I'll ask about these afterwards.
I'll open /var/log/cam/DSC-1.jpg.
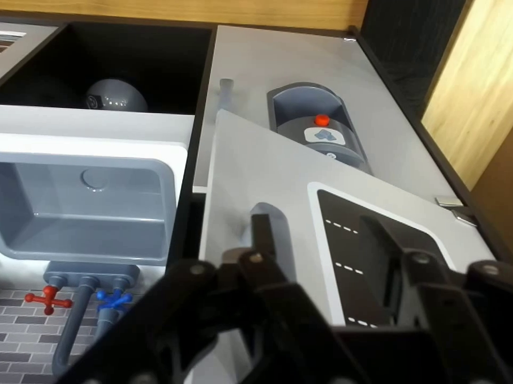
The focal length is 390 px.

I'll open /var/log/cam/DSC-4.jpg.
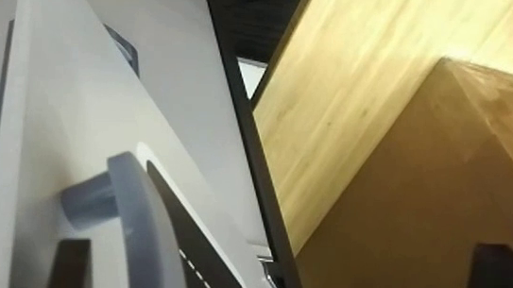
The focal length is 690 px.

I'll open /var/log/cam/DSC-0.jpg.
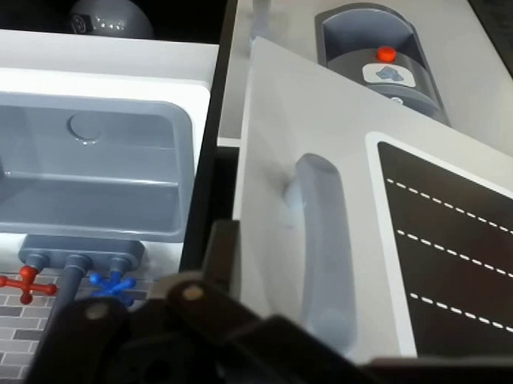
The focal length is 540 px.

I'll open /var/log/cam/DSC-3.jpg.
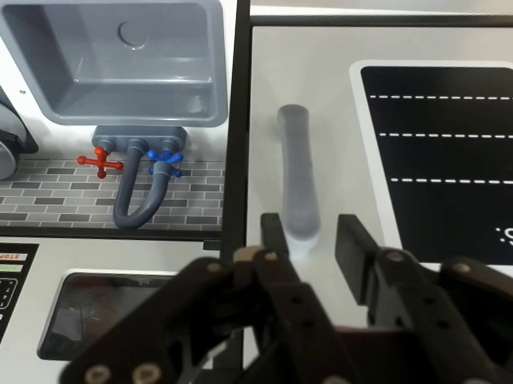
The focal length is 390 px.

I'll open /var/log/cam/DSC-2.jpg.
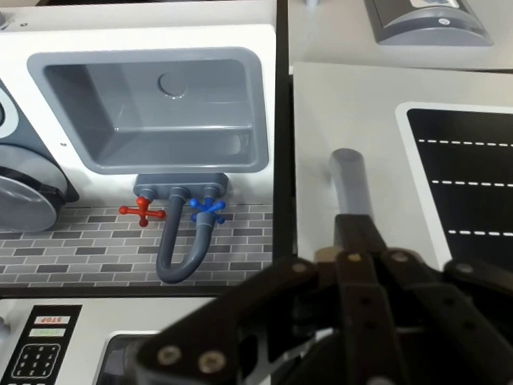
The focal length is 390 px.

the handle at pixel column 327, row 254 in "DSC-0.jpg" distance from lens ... 19.4cm
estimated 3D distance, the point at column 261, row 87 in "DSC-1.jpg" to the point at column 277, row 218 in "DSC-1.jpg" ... 38.4cm
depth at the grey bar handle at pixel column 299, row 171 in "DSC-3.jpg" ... 20.2cm
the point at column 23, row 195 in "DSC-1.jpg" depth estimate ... 56.1cm
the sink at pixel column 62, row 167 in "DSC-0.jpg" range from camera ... 63.3cm
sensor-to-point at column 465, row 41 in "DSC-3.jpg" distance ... 32.1cm
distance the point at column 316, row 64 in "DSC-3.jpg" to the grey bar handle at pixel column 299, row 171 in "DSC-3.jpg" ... 13.6cm
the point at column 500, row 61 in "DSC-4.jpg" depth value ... 70.0cm
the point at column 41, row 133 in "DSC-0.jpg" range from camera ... 60.7cm
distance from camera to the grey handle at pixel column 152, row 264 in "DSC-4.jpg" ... 15.4cm
